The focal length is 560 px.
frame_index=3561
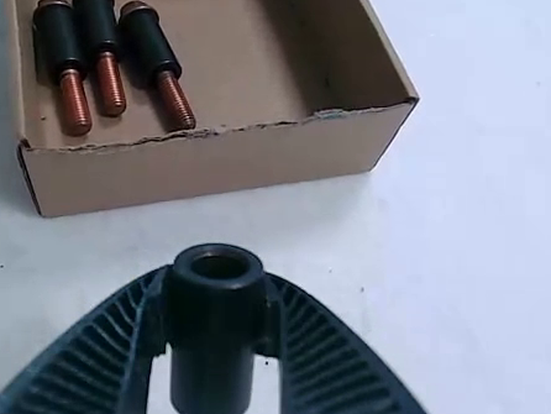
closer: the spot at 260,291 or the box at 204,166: the spot at 260,291
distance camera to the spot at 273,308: 123 mm
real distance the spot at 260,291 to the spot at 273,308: 5 mm
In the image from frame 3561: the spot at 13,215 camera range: 218 mm
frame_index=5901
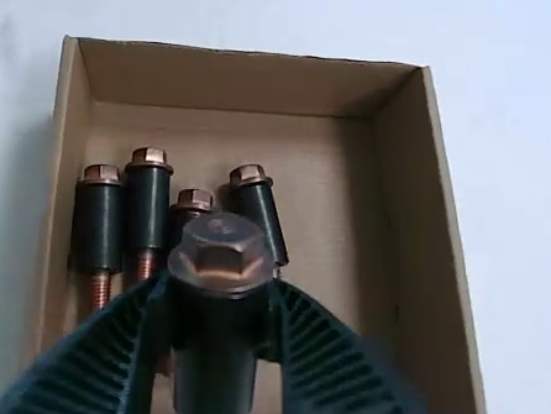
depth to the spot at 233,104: 255 mm
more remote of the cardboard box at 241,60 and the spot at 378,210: the spot at 378,210
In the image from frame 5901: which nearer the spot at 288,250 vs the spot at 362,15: the spot at 288,250
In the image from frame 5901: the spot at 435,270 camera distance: 221 mm
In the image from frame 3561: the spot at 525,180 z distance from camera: 278 mm
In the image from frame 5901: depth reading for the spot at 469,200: 279 mm
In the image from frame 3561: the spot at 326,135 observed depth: 223 mm
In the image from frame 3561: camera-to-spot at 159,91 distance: 259 mm
